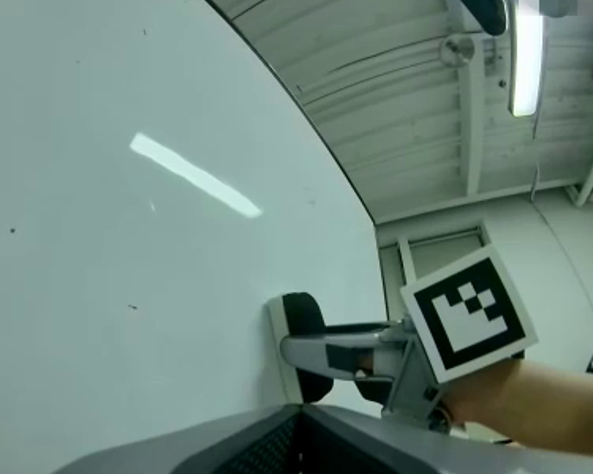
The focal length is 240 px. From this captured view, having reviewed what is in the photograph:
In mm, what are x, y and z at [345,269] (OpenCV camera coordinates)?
(92, 59, 440)

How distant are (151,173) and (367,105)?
1692 mm

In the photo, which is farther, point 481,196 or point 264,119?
point 481,196

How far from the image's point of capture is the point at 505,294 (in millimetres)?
106

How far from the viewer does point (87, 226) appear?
114mm

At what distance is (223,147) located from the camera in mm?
248

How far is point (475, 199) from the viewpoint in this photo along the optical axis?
1.82 metres

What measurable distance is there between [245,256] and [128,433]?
0.17 metres

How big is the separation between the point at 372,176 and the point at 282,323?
2.00 metres

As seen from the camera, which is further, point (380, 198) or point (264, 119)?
point (380, 198)

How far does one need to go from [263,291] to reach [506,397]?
0.716 ft

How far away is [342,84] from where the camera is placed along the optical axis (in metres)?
1.42

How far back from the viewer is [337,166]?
0.62 meters

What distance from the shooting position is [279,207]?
0.31 m

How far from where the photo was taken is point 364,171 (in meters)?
1.97

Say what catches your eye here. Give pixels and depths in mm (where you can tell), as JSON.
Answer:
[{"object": "whiteboard", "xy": [35, 255]}, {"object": "eraser", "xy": [304, 315], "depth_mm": 225}]

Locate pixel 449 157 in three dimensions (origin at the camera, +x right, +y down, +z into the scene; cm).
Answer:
(121.7, -69.5, 175.6)

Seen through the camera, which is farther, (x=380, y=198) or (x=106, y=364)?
(x=380, y=198)
